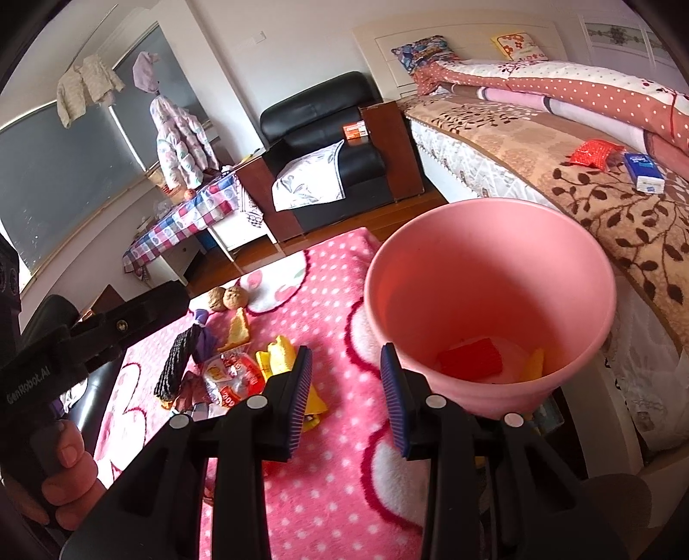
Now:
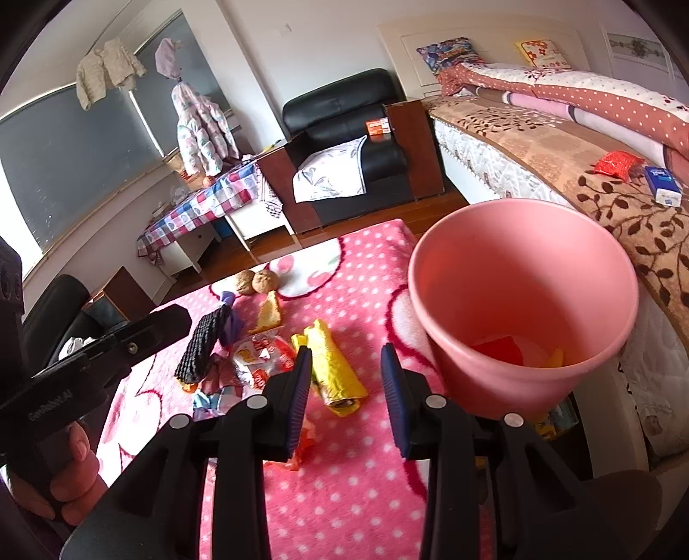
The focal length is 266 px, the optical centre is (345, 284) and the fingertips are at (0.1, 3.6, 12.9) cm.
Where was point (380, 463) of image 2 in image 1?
[339, 477]
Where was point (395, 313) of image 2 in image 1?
[354, 327]
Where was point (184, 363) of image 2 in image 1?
[162, 381]
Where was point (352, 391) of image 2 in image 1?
[312, 407]
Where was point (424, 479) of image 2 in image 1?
[380, 494]
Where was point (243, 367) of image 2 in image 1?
[213, 384]
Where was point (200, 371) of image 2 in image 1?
[175, 390]
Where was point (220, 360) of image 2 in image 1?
[193, 378]
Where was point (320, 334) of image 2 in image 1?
[281, 351]
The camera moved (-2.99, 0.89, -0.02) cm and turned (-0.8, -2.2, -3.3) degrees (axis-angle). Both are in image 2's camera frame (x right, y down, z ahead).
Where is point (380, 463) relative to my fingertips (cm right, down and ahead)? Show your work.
Match in image 1: (339, 477)
Lens distortion: too large to triangulate
Estimated depth ≈ 15.0 cm
Right of the camera ≈ 2.4 cm
Down from the camera ≈ 12.2 cm
From the fingertips = (right, down, depth) − fingertips = (2.4, 12.2, 15.0) − (0.1, 3.6, 12.9) = (2.3, 8.6, 2.1) cm
Between the fingers? no
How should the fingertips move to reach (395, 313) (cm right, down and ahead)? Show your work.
Match in image 1: (354, 327)
Lens distortion: small
Without the rotation = (354, 327) rotated by (0.8, 2.2, 3.3) degrees = (362, 324)
Shift in x = 362 − 395 = -33 px
Pixels from centre = 362 − 345 = 17 px
Depth = (focal length × move right − pixels from centre × move ahead) ÷ shift = (266 × (-2.99) − 17 × (-0.02)) ÷ (-33) = (-795.34 − (-0.34)) ÷ (-33) = -795 ÷ (-33) = 24.1 cm
Right of the camera = (x − centre x) × depth ÷ focal length = (395 − 345) × 24.1 ÷ 266 = 4.5 cm
Down from the camera = (y − centre y) × depth ÷ focal length = (313 − 284) × 24.1 ÷ 266 = 2.6 cm
From the fingertips = (right, down, depth) − fingertips = (4.5, 2.6, 24.1) − (0.1, 3.6, 12.9) = (4.4, -1.0, 11.2) cm
Between the fingers? no
